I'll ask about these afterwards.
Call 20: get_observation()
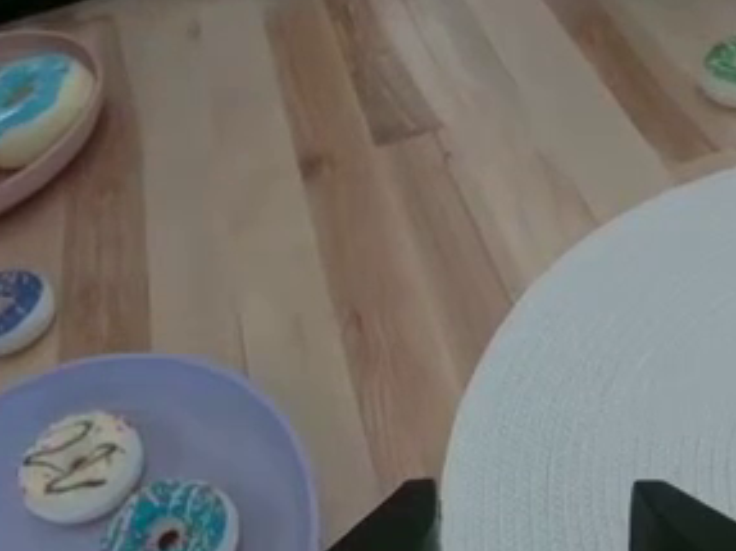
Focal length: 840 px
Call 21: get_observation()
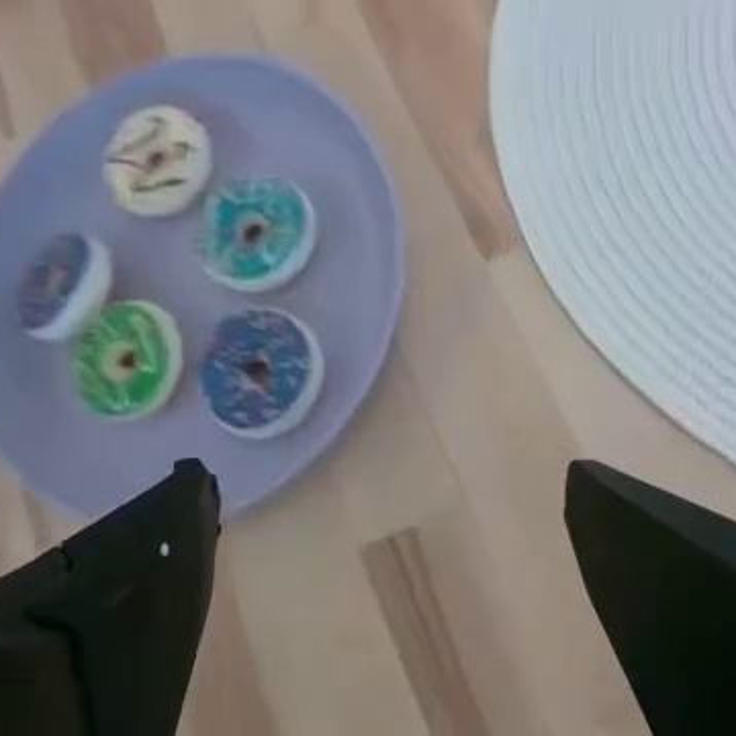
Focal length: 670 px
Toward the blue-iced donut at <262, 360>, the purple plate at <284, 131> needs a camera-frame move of 1 centimetre left, 10 centimetres down and 3 centimetres back.
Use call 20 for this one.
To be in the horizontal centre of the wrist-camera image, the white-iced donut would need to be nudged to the right.
